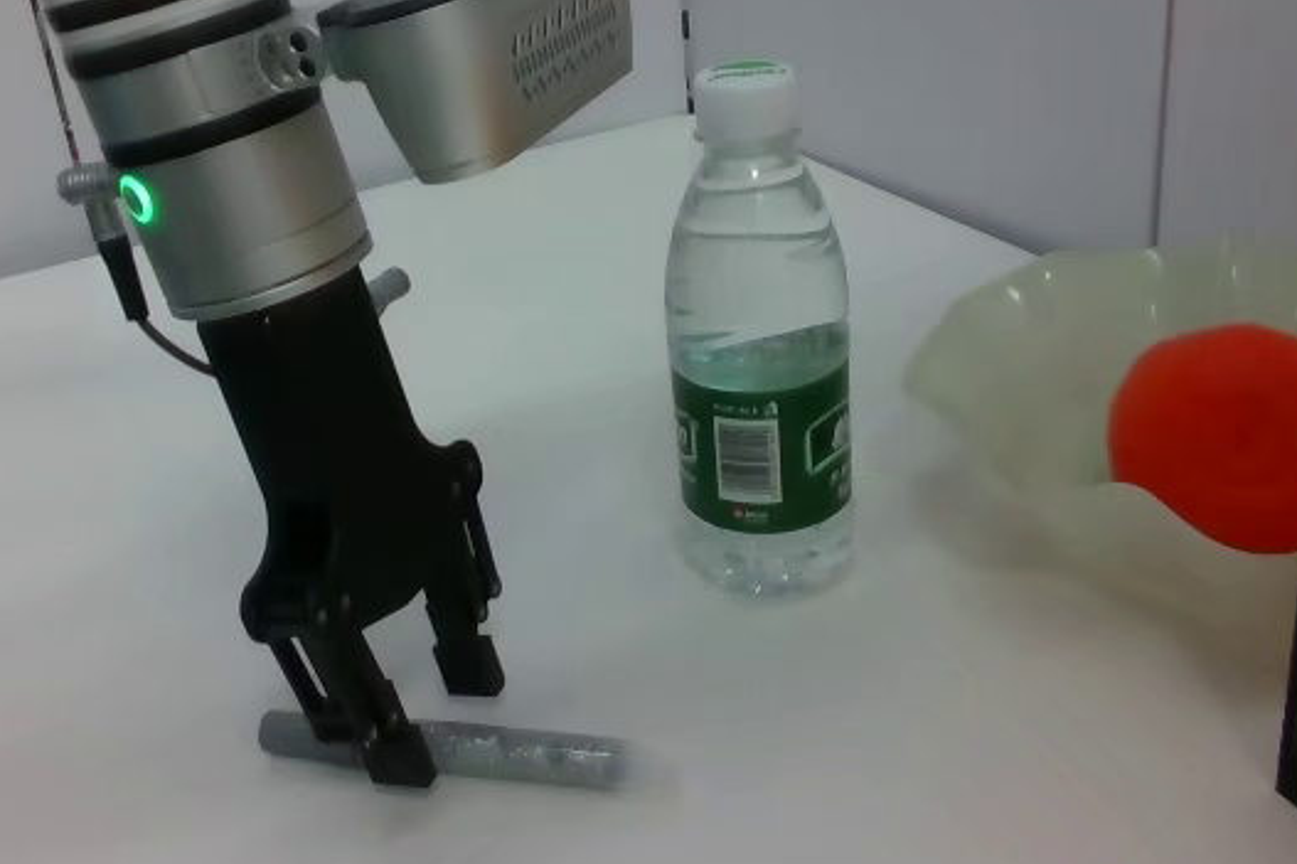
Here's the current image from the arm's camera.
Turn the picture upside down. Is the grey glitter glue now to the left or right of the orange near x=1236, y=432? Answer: right
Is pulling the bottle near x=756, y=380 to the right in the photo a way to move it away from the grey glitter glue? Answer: yes
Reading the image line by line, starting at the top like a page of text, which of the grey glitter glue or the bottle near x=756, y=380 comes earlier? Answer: the bottle
